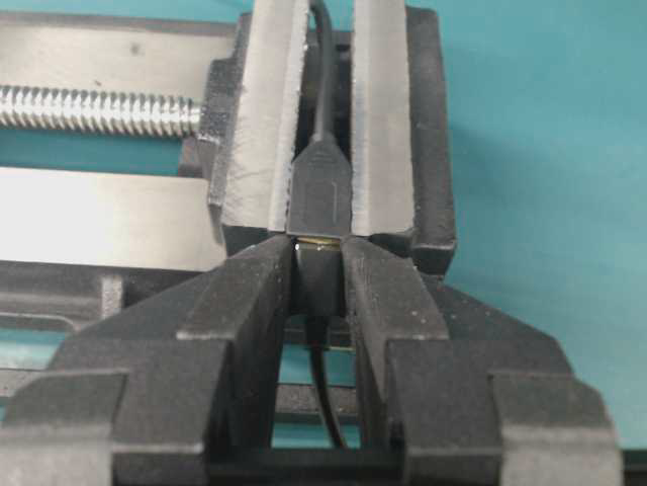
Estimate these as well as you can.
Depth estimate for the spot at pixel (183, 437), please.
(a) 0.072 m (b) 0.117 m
a
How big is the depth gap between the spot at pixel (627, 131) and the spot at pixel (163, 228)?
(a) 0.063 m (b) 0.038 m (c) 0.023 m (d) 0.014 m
a
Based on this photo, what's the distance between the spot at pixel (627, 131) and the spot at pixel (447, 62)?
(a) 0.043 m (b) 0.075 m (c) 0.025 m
b
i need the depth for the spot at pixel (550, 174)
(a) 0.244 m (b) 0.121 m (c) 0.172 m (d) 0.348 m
a
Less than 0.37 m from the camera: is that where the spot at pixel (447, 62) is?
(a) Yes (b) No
a
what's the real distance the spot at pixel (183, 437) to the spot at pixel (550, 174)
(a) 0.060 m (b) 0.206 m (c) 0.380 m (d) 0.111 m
b
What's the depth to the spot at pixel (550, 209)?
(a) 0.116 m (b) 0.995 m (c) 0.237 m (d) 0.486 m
c
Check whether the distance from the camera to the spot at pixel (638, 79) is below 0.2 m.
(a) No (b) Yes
a
